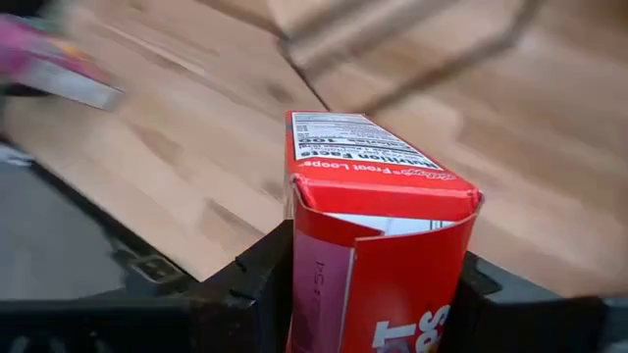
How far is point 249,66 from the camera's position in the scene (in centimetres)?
40.3

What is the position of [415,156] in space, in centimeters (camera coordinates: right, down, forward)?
(2.5, -0.5, 8.5)

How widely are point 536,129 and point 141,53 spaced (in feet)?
1.66

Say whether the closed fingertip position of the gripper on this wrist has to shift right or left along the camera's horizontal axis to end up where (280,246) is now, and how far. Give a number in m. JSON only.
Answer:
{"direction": "left", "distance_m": 0.021}

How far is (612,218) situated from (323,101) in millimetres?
303

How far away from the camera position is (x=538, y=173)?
0.30 meters

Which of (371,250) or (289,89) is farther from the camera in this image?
(289,89)

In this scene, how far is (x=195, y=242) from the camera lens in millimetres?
405

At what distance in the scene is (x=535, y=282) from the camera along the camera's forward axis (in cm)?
29.6

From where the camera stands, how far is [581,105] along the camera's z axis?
300mm

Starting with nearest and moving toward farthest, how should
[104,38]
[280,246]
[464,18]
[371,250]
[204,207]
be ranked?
[371,250] < [280,246] < [464,18] < [204,207] < [104,38]

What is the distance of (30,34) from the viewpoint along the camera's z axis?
0.37m

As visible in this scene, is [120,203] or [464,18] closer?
[464,18]

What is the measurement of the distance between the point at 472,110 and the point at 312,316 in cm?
31.9

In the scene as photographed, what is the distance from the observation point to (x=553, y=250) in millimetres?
294

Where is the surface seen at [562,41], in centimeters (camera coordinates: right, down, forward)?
(23.7, -13.3, 31.0)

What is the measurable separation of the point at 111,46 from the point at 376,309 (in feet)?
1.85

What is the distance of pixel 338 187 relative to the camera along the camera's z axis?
6.1 cm

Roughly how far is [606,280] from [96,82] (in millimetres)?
608

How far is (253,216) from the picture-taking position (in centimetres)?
38.3

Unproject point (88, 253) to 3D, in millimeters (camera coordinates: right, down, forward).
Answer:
(-331, 109, 447)

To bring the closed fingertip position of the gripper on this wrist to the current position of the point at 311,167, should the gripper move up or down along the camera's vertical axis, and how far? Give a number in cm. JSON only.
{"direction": "up", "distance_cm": 2.1}

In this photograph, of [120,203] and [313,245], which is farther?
[120,203]

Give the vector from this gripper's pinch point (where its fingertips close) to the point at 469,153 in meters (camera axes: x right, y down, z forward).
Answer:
(0.140, -0.042, 0.214)

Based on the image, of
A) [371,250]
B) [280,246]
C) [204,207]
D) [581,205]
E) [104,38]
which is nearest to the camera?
[371,250]

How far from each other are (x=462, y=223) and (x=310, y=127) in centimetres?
6.3

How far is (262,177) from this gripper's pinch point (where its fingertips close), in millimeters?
288
